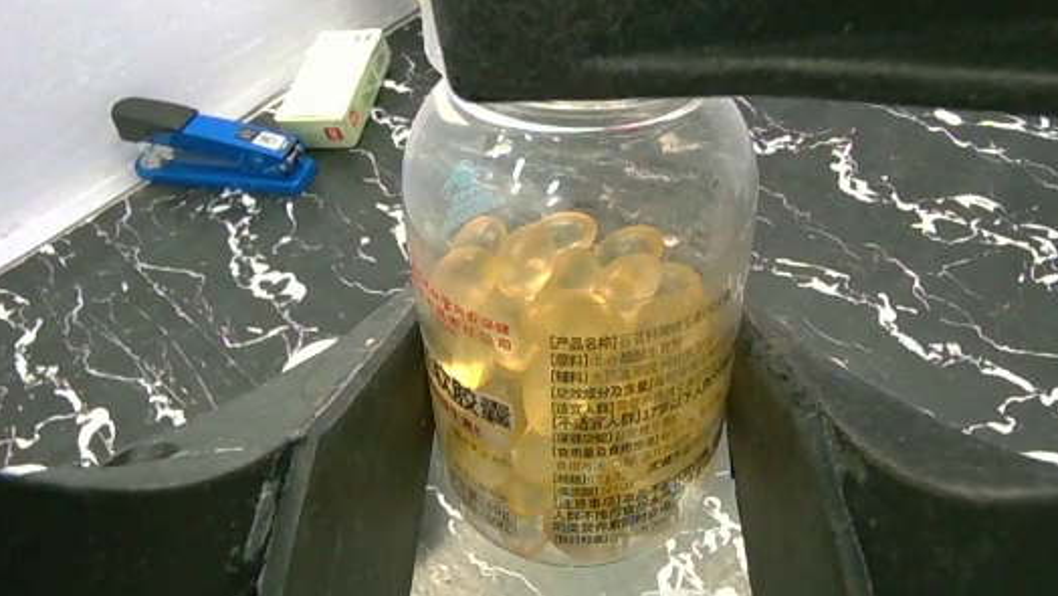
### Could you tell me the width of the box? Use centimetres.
6.6 centimetres

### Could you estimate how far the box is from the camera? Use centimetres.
59.4 centimetres

